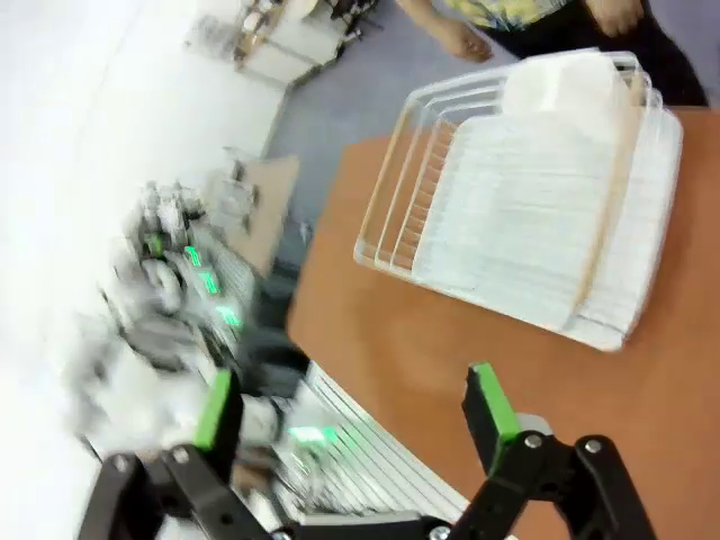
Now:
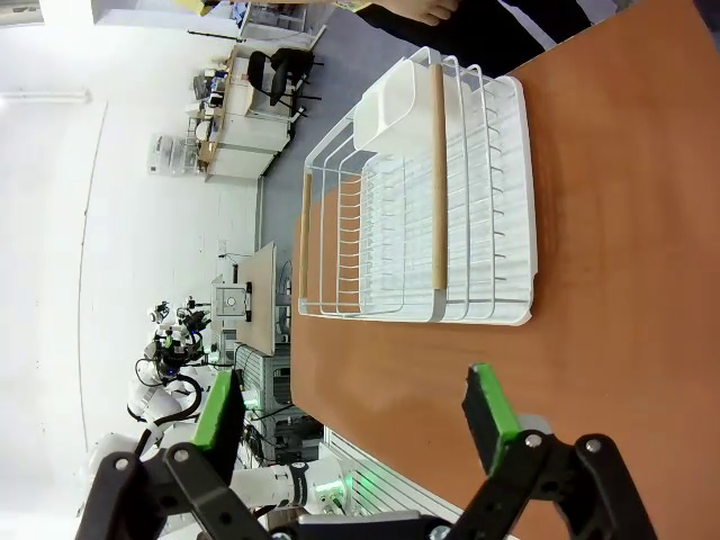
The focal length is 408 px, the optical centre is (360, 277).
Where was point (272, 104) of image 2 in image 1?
[333, 17]
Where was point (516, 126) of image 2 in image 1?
[666, 165]
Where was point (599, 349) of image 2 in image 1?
[676, 402]
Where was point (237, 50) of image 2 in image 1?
out of view
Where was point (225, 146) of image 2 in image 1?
[269, 43]
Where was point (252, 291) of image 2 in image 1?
[258, 199]
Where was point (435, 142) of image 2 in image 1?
[623, 155]
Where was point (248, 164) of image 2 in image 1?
[284, 67]
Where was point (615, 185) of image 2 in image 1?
out of view
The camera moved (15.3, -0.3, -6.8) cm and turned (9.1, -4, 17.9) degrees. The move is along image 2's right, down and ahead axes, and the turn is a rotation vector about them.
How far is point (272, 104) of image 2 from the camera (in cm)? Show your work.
In image 1: (333, 17)
Lens distortion: too large to triangulate
Depth by eye ≈ 289.0 cm
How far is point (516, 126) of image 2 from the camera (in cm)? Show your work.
In image 1: (666, 165)
Lens distortion: too large to triangulate
Depth by eye ≈ 45.3 cm
